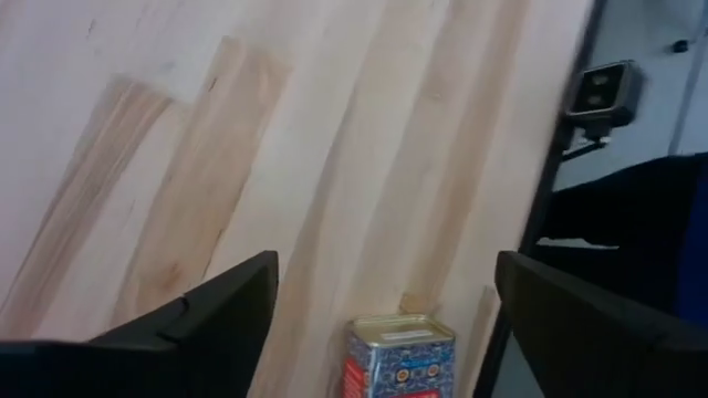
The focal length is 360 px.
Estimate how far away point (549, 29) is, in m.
0.316
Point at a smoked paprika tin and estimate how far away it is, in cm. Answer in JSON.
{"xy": [399, 365], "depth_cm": 21.6}
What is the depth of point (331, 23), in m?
0.238
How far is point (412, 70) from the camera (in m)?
0.263
